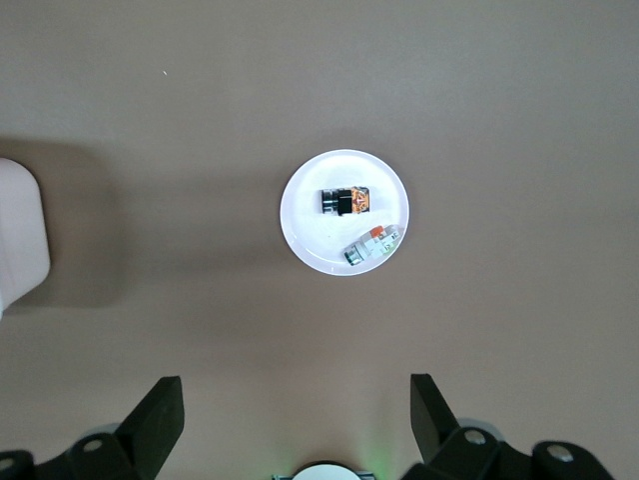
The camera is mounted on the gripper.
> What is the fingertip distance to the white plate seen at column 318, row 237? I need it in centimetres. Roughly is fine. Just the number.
42
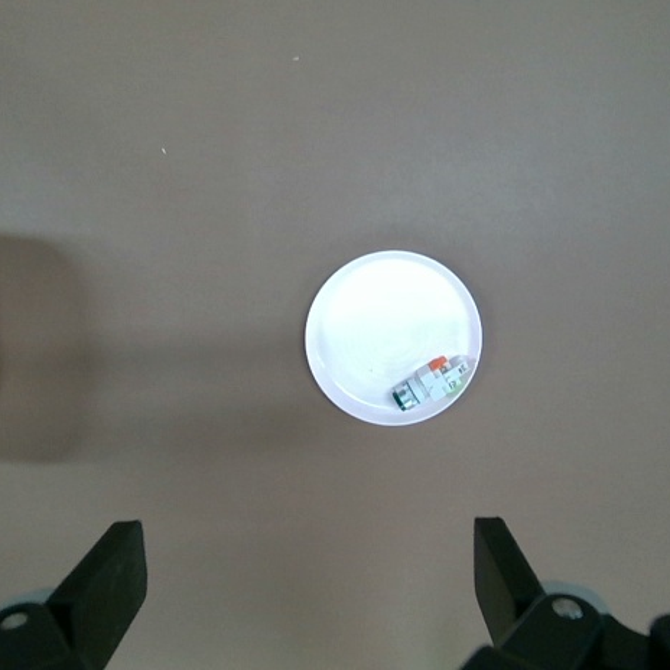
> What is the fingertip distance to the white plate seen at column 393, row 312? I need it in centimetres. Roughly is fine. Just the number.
44
